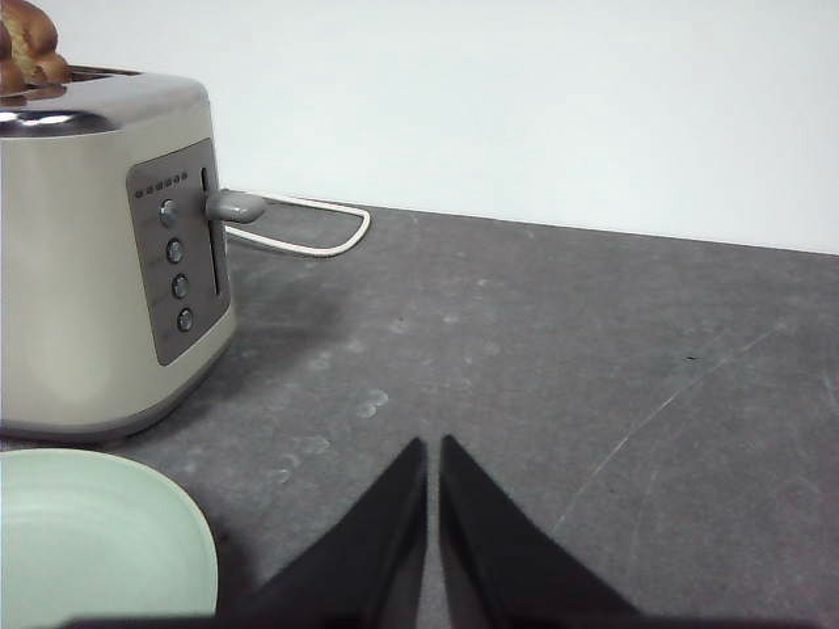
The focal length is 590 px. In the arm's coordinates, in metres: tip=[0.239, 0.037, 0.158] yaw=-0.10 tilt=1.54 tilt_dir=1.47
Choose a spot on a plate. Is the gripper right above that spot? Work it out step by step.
Plate: pixel (91, 537)
Going straight down, the gripper lands: below the picture
Gap right in the picture: about -0.155 m
Gap up in the picture: about 0.110 m
Picture right, in the arm's axes = (cos(yaw), sin(yaw)) = (cos(-0.10), sin(-0.10)) = (0.995, -0.100)
Picture up, in the arm's axes = (-sin(yaw), cos(yaw)) = (0.100, 0.995)
Move = gap right * picture right + gap up * picture up = -0.155 * (0.995, -0.100) + 0.110 * (0.100, 0.995) = (-0.143, 0.125) m
Goal = tip + move = (0.239, 0.037) + (-0.143, 0.125) = (0.096, 0.162) m
Distance to move = sqrt((-0.143)^2 + 0.125^2) = 0.190 m
Lined up (within 0.02 m)? 0.190 >= 0.02, so no
